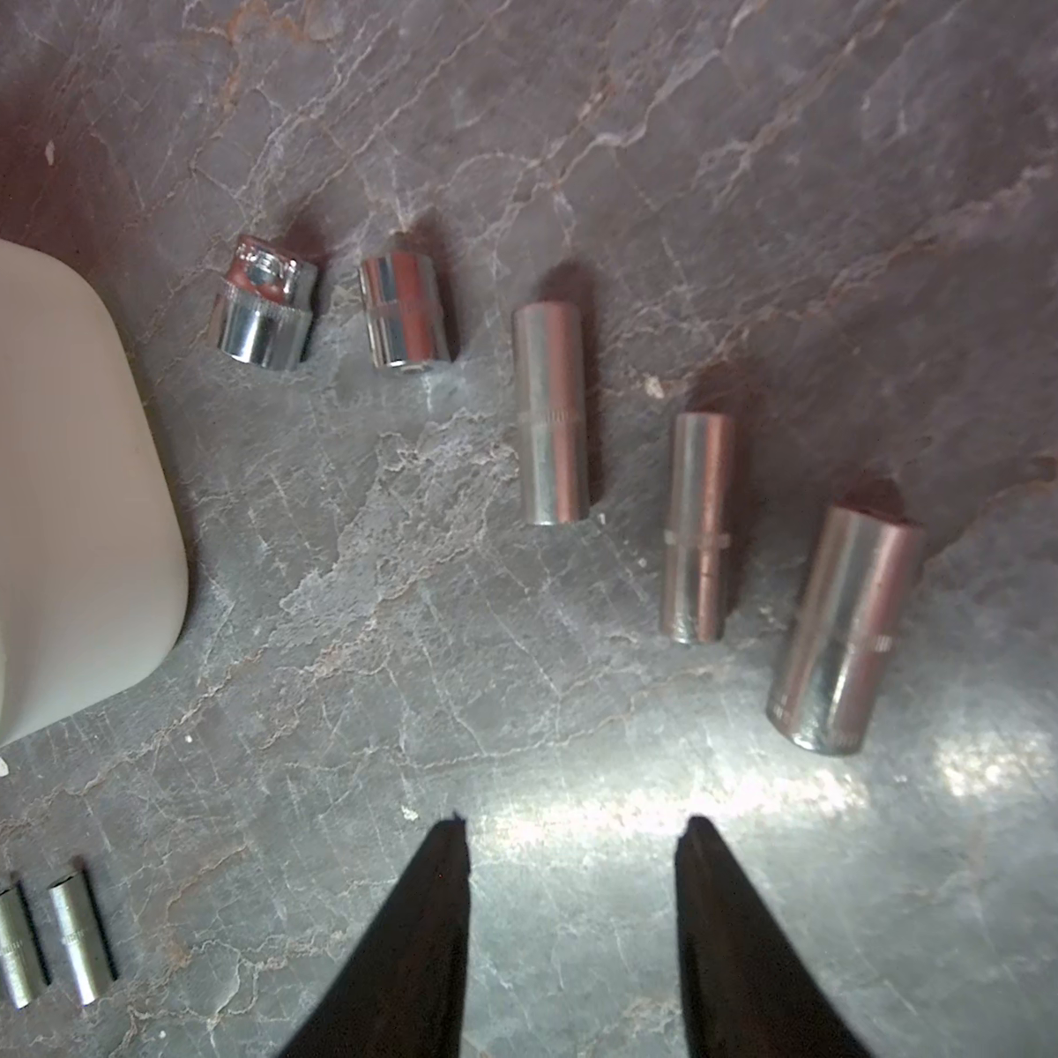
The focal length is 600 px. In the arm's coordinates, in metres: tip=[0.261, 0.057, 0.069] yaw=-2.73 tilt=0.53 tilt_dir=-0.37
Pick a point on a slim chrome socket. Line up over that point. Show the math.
Slim chrome socket: at (706, 435)
Going straight down, the gripper lands at: (659, 711)
Offset right in the picture: about 0.013 m
Offset up in the picture: about 0.065 m
Picture right, in the arm's axes = (cos(yaw), sin(yaw)) = (cos(-2.73), sin(-2.73)) = (-0.916, -0.400)
Picture up, in the arm's axes = (-sin(yaw), cos(yaw)) = (0.400, -0.916)
Move = offset right * picture right + offset up * picture up = 0.013 * (-0.916, -0.400) + 0.065 * (0.400, -0.916) = (0.014, -0.065) m
Goal = tip + move = (0.261, 0.057) + (0.014, -0.065) = (0.275, -0.008) m
Distance to move = sqrt(0.014^2 + (-0.065)^2) = 0.066 m
Lined up to begin with (within 0.02 m)? 0.066 >= 0.02, so no
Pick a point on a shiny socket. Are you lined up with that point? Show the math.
Shiny socket: at (547, 321)
Going straight down, the gripper lands at: (659, 711)
Offset right in the picture: about -0.023 m
Offset up in the picture: about 0.089 m
Picture right, in the arm's axes = (cos(yaw), sin(yaw)) = (cos(-2.73), sin(-2.73)) = (-0.916, -0.400)
Picture up, in the arm's axes = (-sin(yaw), cos(yaw)) = (0.400, -0.916)
Move = offset right * picture right + offset up * picture up = -0.023 * (-0.916, -0.400) + 0.089 * (0.400, -0.916) = (0.057, -0.072) m
Goal = tip + move = (0.261, 0.057) + (0.057, -0.072) = (0.318, -0.015) m
Distance to move = sqrt(0.057^2 + (-0.072)^2) = 0.092 m
Lined up (within 0.02 m)? 0.092 >= 0.02, so no
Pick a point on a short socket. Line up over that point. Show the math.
Short socket: at (400, 280)
Going straight down, the gripper lands at: (659, 711)
Offset right in the picture: about -0.062 m
Offset up in the picture: about 0.100 m
Picture right, in the arm's axes = (cos(yaw), sin(yaw)) = (cos(-2.73), sin(-2.73)) = (-0.916, -0.400)
Picture up, in the arm's axes = (-sin(yaw), cos(yaw)) = (0.400, -0.916)
Move = offset right * picture right + offset up * picture up = -0.062 * (-0.916, -0.400) + 0.100 * (0.400, -0.916) = (0.097, -0.067) m
Goal = tip + move = (0.261, 0.057) + (0.097, -0.067) = (0.358, -0.010) m
Distance to move = sqrt(0.097^2 + (-0.067)^2) = 0.118 m
Lined up to begin with (within 0.02 m)? 0.118 >= 0.02, so no
